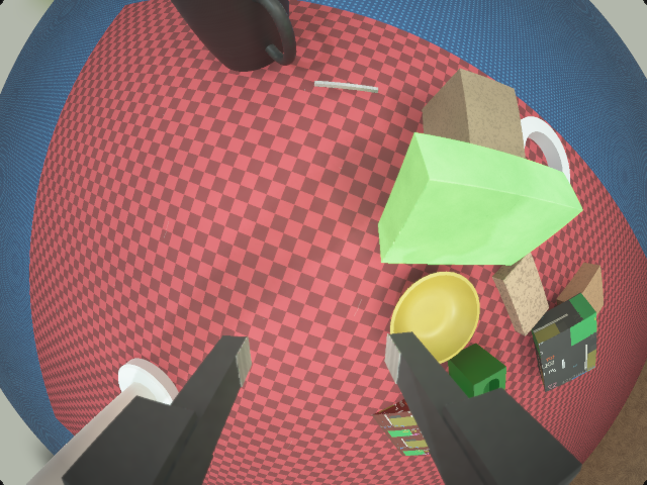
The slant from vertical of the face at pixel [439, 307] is 90 degrees.
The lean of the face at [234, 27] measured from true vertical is 2 degrees.
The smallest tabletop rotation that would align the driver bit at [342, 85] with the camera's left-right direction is 5 degrees.
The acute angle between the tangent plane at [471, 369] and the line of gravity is 0 degrees.
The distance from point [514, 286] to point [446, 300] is 0.078 metres.
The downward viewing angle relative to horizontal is 86 degrees.
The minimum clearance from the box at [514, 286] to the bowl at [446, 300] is 0.038 metres.
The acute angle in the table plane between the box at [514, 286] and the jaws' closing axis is 54 degrees.
